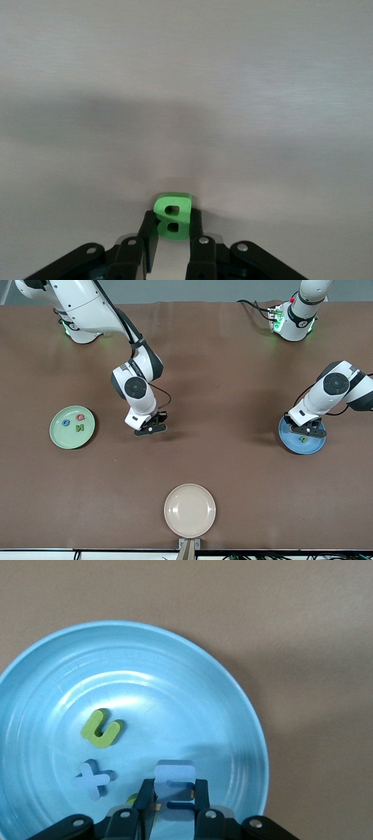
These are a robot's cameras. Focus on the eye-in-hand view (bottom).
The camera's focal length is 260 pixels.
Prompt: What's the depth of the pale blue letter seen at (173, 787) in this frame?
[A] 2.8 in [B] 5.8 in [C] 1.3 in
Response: [B] 5.8 in

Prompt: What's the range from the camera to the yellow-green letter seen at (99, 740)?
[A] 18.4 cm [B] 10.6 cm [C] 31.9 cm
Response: [A] 18.4 cm

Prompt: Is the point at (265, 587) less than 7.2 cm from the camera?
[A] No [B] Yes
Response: [A] No

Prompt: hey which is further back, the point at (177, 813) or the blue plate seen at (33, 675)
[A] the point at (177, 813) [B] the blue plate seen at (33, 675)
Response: [B] the blue plate seen at (33, 675)

